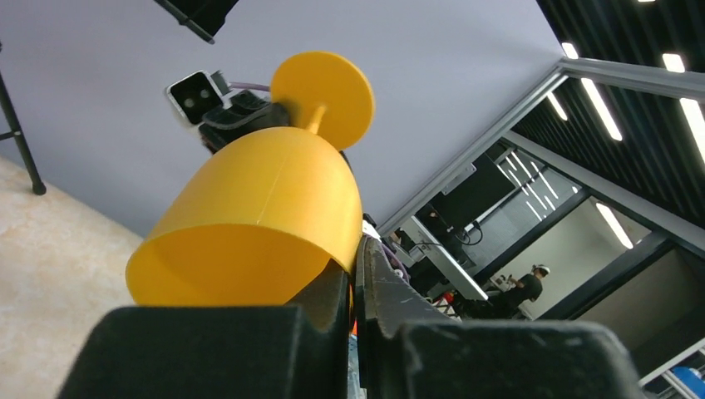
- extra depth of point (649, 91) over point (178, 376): 0.6 m.
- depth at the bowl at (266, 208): 0.1 m.
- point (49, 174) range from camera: 0.7 m.
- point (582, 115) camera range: 3.6 m.
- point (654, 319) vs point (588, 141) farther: Point (588, 141).
